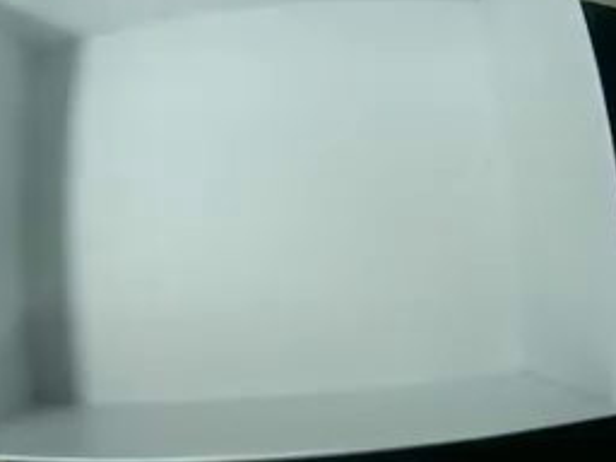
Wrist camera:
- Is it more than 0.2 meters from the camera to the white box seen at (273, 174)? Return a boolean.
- true
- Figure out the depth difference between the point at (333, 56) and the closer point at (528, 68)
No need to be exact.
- around 0.07 meters
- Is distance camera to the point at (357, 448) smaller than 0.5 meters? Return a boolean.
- true
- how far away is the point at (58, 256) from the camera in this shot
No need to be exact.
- around 0.35 meters
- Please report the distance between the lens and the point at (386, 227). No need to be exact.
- around 0.34 meters
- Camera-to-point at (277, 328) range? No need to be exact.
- around 0.34 meters
